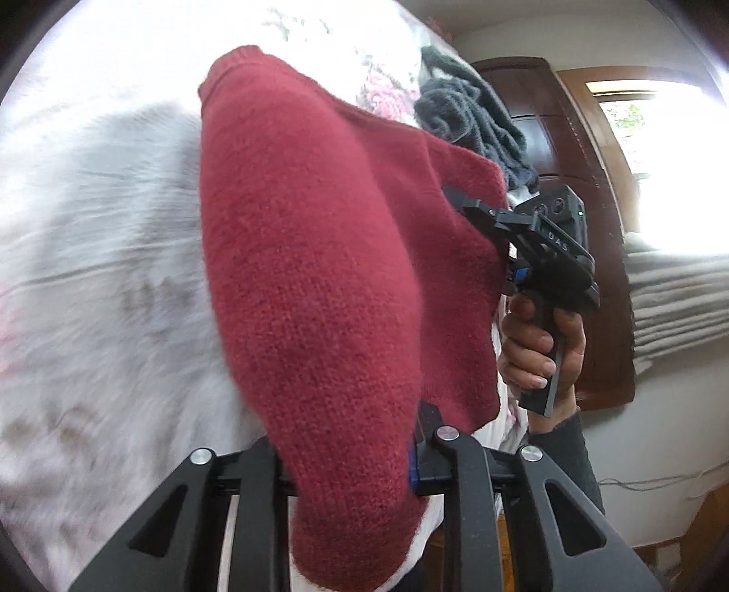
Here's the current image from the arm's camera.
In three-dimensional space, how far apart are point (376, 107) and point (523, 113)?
40.4 inches

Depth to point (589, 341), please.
33.2 inches

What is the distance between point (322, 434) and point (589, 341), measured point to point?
46.4 inches

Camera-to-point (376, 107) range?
14.1 inches

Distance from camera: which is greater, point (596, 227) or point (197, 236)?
Point (596, 227)

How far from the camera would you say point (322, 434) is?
2.7 inches

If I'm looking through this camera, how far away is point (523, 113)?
34.8 inches

